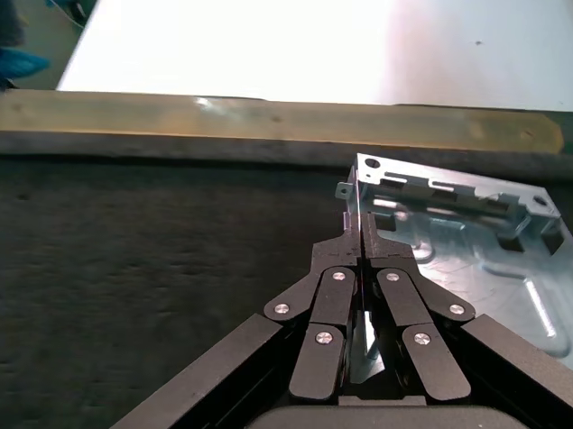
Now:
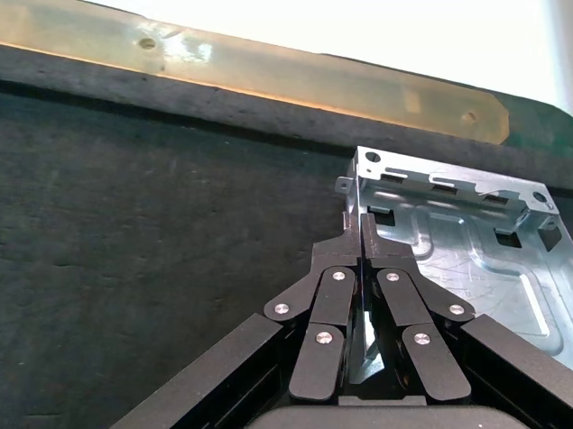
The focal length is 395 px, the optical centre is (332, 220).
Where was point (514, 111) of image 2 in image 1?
[565, 124]
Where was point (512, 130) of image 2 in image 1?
[566, 140]
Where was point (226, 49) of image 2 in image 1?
[328, 113]
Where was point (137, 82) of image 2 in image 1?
[274, 146]
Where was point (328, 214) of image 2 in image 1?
hidden
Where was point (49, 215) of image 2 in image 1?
[232, 243]
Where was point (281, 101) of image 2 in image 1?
[375, 145]
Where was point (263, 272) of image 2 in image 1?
hidden
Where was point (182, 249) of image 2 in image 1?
hidden
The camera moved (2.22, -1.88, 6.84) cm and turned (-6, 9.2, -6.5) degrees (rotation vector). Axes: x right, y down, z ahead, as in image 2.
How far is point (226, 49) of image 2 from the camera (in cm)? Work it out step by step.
Match in image 1: (328, 113)
Lens distortion: small
Corrected for the turn = (328, 113) rotated by (6, -9.2, 6.5) degrees = (278, 62)
Parallax in x = 278 − 226 = 52 px
Pixels from centre = 278 − 332 = -54 px
Depth = (focal length × move right − pixels from centre × move ahead) / parallax = (395 × 2.22 − (-54) × 6.84) / 52 = (876.9 − (-369.36)) / 52 = 1246.26 / 52 = 24.0 cm
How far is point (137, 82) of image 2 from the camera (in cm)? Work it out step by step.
Match in image 1: (274, 146)
Lens distortion: small
Corrected for the turn = (274, 146) rotated by (6, -9.2, 6.5) degrees = (217, 88)
Parallax in x = 217 − 137 = 80 px
Pixels from centre = 217 − 332 = -115 px
Depth = (focal length × move right − pixels from centre × move ahead) / parallax = (395 × 2.22 − (-115) × 6.84) / 80 = (876.9 − (-786.6)) / 80 = 1663.5 / 80 = 20.8 cm
